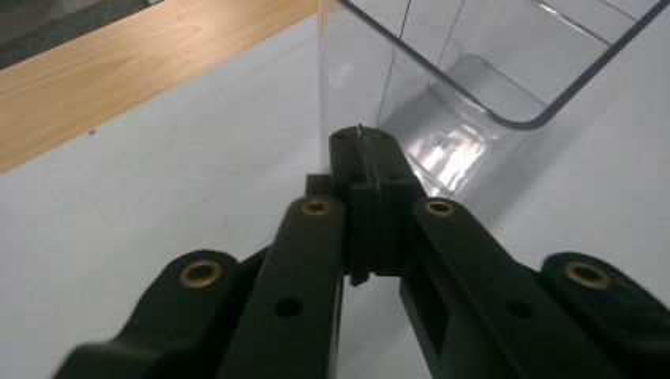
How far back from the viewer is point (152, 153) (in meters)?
0.173

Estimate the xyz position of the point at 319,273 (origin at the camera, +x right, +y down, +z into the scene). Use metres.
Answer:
(-0.002, 0.015, 0.061)

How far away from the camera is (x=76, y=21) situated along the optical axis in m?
1.083

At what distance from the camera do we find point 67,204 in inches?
6.33

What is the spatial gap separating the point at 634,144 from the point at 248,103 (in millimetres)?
206

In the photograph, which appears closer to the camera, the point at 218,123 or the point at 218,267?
the point at 218,267

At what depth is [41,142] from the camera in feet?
0.654

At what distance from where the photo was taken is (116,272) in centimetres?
14.8

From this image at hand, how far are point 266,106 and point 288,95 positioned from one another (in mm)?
14

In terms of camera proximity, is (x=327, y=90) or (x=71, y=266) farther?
(x=327, y=90)

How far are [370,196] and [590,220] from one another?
133mm

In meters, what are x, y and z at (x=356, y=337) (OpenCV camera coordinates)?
(0.009, 0.060, 0.138)

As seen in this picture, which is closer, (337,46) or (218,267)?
(218,267)

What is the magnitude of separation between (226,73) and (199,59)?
1.76 inches

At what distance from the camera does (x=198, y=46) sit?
9.09 inches

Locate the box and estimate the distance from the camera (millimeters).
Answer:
[474, 79], 205 millimeters

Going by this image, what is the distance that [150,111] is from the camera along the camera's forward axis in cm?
18.4

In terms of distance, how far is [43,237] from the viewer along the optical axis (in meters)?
0.154
